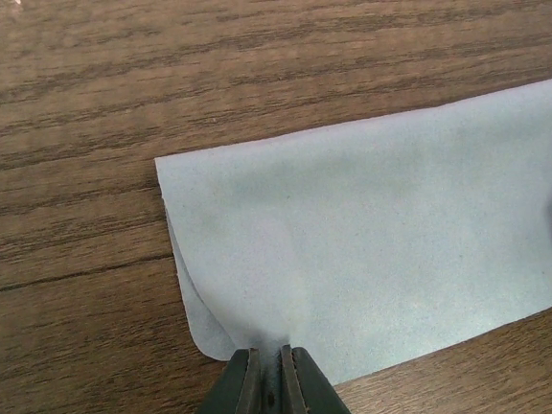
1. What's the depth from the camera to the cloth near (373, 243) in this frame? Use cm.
10.8 centimeters
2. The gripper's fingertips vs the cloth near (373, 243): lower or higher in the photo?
lower
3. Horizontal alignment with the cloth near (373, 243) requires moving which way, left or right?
right
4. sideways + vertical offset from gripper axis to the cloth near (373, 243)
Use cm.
right: 2.9 centimeters, then up: 2.3 centimeters
